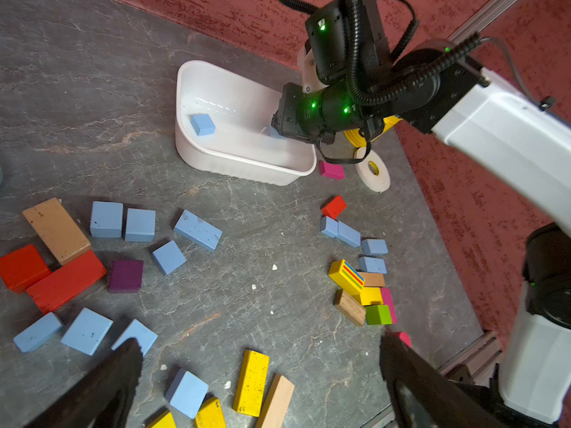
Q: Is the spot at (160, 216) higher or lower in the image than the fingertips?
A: higher
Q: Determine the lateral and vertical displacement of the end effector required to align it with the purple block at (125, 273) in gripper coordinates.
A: left 5.6 inches; down 3.3 inches
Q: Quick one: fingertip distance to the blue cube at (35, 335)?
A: 8.9 inches
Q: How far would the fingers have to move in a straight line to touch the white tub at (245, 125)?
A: 16.7 inches
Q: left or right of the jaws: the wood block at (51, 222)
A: left
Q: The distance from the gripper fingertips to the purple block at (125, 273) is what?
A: 8.5 inches
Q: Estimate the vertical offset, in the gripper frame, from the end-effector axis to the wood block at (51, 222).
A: down 1.2 inches
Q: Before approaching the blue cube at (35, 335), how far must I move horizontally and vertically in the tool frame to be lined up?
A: left 7.6 inches; down 3.7 inches
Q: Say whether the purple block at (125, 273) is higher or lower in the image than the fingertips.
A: higher
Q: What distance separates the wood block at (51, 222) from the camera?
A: 9.5 inches
